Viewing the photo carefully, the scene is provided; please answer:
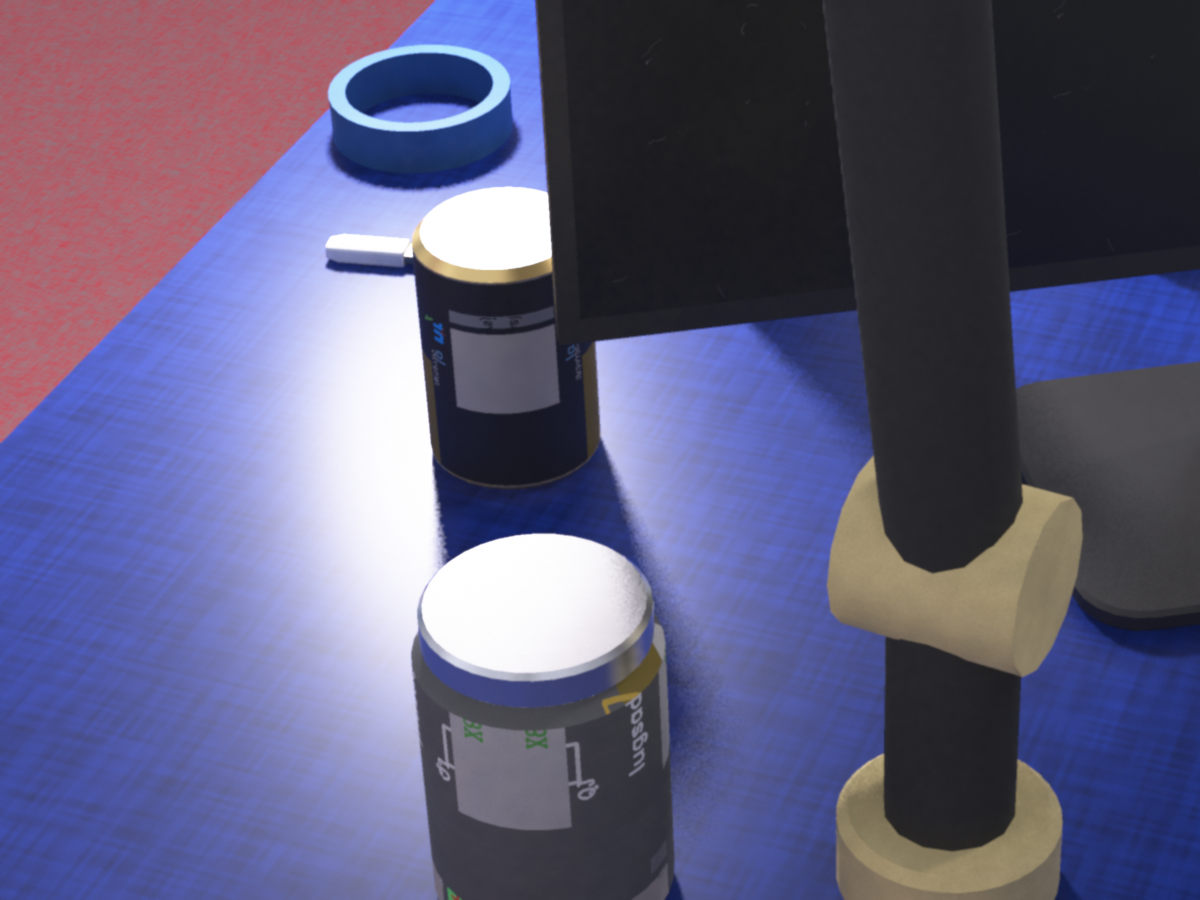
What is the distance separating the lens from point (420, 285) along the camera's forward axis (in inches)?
48.68

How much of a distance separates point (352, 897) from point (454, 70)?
60.5 centimetres

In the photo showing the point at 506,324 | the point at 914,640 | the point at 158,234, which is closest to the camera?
the point at 914,640

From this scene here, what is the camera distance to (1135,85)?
1.127 m

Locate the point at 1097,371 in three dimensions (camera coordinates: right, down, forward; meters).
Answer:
(0.221, -0.035, 1.328)

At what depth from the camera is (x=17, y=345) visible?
8.535 ft

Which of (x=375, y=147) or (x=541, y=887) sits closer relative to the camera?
(x=541, y=887)

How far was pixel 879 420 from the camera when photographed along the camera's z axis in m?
0.923

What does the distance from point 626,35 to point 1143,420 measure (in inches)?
12.83

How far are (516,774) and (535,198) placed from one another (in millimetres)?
341

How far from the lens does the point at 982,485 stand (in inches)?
36.62

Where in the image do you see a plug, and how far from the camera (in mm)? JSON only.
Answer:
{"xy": [369, 250], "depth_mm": 1426}

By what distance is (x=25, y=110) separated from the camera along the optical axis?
2.957 meters

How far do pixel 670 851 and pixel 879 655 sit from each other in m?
0.157

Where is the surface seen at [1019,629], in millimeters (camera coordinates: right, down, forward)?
(134, 57, 954)

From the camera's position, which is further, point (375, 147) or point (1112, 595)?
point (375, 147)

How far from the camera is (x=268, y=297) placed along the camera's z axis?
1412mm

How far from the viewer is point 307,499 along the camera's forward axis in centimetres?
127.6
